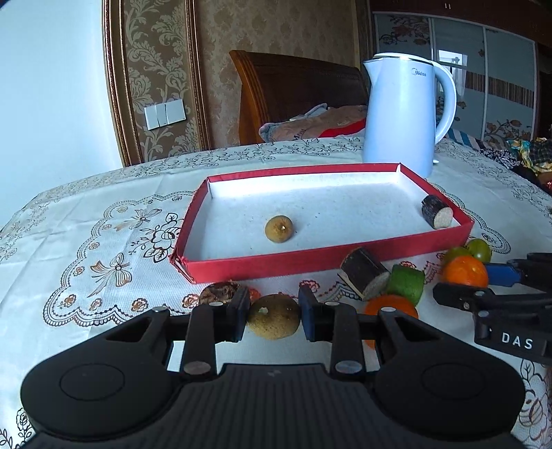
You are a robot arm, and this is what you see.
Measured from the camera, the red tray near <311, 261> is two hundred twenty-four millimetres away.
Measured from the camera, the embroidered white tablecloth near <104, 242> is three hundred four millimetres away.
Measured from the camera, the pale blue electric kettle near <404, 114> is three hundred eighty-two millimetres away.
